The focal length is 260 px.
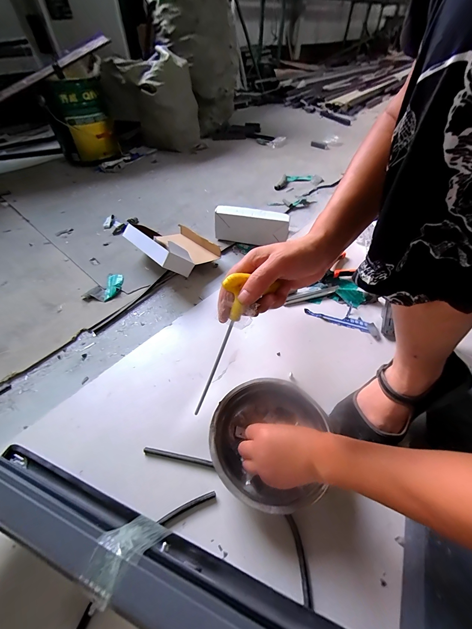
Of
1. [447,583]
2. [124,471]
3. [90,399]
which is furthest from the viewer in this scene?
[90,399]

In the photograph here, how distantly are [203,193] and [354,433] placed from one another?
1048 millimetres

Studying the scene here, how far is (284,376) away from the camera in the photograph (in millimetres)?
516

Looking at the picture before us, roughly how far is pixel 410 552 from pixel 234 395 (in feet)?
0.969

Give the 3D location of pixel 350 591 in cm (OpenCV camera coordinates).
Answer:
(13.9, 33.7, 31.9)

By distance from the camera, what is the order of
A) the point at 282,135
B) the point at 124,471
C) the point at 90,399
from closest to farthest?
1. the point at 124,471
2. the point at 90,399
3. the point at 282,135

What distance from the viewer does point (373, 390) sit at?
429 millimetres

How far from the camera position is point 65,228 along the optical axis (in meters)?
0.916

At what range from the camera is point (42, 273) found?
0.748 m

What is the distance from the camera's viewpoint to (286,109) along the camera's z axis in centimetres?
210.5

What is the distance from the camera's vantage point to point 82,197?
109.3cm

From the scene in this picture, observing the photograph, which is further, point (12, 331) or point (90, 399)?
point (12, 331)

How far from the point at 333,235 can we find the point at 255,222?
52.9cm

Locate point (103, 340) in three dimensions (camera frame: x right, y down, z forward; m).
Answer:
(-0.296, 0.058, 0.590)

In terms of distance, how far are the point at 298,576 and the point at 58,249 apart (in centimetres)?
97.2

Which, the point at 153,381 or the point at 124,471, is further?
the point at 153,381

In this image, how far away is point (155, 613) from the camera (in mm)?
232

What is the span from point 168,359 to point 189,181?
0.936 metres

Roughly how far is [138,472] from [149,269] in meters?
0.513

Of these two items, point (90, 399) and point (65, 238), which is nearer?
point (90, 399)

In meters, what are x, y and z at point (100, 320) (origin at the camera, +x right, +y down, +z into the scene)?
(-0.323, 0.015, 0.629)

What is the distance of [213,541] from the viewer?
0.354 metres

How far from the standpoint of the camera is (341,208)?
30.0cm
